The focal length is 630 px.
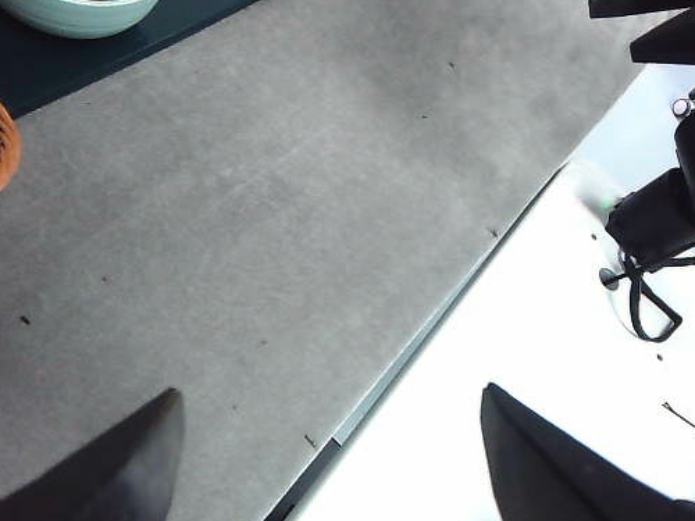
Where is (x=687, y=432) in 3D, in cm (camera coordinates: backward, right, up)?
(-47.0, 24.8, -12.6)

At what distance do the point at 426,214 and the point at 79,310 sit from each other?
0.794 feet

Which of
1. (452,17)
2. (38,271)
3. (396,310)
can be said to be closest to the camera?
(38,271)

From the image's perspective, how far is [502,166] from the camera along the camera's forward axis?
0.514 meters

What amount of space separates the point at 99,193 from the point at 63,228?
3.0cm

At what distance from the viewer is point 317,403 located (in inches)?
14.02

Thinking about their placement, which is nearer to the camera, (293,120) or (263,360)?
(263,360)

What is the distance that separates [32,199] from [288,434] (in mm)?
186

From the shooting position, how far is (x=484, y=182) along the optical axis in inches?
19.54

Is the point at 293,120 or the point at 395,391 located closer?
the point at 395,391

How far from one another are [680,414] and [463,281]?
19.5cm

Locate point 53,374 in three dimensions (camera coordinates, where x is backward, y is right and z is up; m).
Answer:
(-0.303, -0.141, -0.055)

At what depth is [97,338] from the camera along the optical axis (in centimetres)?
31.9

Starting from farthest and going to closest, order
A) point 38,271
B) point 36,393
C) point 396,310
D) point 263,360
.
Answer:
1. point 396,310
2. point 263,360
3. point 38,271
4. point 36,393

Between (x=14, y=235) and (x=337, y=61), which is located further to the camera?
(x=337, y=61)

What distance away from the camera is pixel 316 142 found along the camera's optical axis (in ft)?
1.437

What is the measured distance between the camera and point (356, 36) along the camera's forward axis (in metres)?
0.504

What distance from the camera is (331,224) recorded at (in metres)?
0.414

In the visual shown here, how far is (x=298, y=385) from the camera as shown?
35.6 centimetres

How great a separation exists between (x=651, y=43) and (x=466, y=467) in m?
0.250

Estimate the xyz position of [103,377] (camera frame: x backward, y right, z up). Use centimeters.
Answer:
(-31.2, -12.1, -5.8)

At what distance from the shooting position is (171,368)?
329mm

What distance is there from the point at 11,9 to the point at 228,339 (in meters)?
0.220
